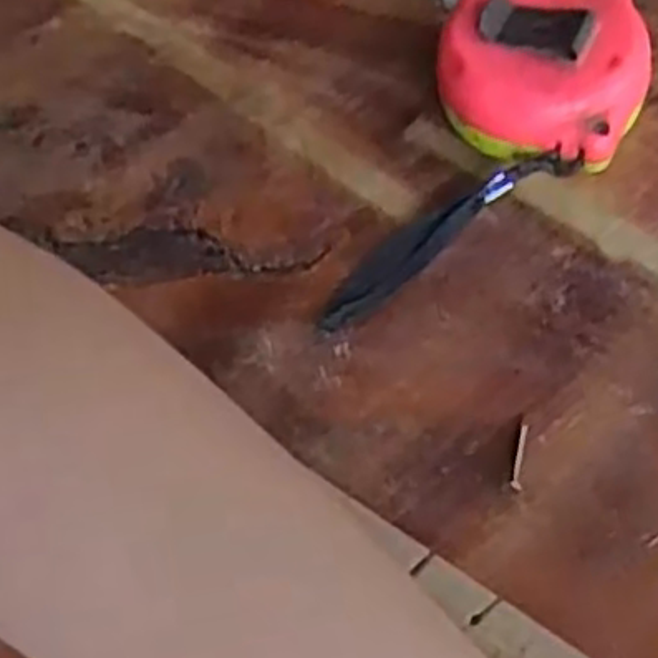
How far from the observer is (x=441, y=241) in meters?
0.312

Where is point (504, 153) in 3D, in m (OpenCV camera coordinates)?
(0.054, -0.054, 0.314)

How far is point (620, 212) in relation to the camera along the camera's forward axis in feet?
1.021

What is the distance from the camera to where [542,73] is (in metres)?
0.306

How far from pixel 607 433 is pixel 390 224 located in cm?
9.6

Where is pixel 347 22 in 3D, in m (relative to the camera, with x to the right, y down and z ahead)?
(0.007, -0.110, 0.373)

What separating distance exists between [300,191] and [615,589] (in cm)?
15.7

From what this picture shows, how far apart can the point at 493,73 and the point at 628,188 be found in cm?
5.5

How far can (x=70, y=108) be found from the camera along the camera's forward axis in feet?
1.184

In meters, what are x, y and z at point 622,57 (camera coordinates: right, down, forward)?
(0.088, -0.082, 0.306)

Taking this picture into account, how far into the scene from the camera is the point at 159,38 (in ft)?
1.237

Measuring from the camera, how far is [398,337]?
0.295 m

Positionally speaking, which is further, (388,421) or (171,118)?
(171,118)

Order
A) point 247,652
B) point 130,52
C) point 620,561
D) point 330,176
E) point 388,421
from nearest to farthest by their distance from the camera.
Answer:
point 247,652 → point 620,561 → point 388,421 → point 330,176 → point 130,52

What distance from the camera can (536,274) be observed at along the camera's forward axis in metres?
0.303

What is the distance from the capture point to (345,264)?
1.024ft

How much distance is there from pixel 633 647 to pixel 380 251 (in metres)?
0.135

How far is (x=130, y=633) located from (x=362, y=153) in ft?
0.628

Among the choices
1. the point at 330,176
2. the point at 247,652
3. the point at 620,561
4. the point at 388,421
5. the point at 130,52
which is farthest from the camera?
the point at 130,52

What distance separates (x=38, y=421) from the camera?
208 millimetres

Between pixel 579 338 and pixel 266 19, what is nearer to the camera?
pixel 579 338

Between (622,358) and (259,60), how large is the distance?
16.8 centimetres

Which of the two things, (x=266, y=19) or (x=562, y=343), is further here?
(x=266, y=19)
